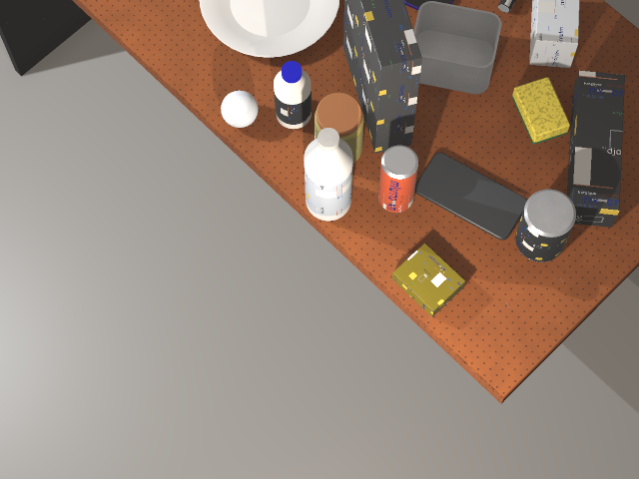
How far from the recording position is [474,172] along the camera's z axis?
7.103 feet

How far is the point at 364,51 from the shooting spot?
2037 millimetres

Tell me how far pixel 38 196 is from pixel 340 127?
107.4 centimetres

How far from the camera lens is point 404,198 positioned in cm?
209.8

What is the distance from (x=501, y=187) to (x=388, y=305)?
2.446ft

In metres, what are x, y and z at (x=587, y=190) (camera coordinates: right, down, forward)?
(0.392, -0.072, 2.091)

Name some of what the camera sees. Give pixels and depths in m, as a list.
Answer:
- box (596, 147): 2.116 m
- sponge (540, 110): 2.176 m

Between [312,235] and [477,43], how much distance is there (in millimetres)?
774

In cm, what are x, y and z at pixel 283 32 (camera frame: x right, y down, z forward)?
(-5.8, -32.7, 225.9)

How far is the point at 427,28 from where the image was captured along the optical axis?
2256 mm

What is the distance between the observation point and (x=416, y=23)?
7.122 ft

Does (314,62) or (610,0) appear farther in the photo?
(610,0)

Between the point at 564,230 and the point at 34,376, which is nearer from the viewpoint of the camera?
the point at 564,230

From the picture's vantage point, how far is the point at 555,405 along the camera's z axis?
278.1 centimetres

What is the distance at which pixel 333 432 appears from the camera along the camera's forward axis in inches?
108.83

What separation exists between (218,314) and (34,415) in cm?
40.8

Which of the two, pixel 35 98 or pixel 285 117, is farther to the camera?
pixel 35 98

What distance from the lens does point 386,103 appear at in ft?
6.672
